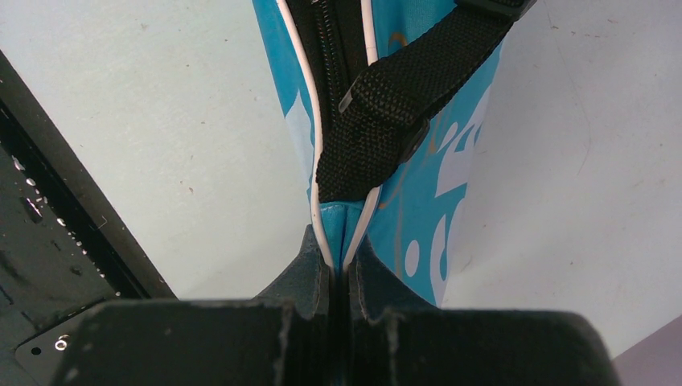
> What's the difference between how far the surface at (541, 198) is and how far the surface at (266, 71) is from the camera? I need it in cm.
About 7.1 cm.
> Please give distance of the surface at (236, 240) from the surface at (266, 71). I need it in cm.
Best guess: 13.4 cm.
> How far back is the surface at (218, 281) relative to the surface at (140, 86), as seen by the camera? I need it in cm.
3.7 cm, approximately.
> Check which of the surface at (489, 285) and the surface at (236, 240) is farther from the camera.
The surface at (489, 285) is the more distant one.
> I'd like the distance from the camera to the surface at (501, 129). I need it in cm.
I'd estimate 31.2 cm.
> Between the surface at (501, 129) and the surface at (541, 198), what's the distance? I need it in cm.
Somewhere around 8.2 cm.
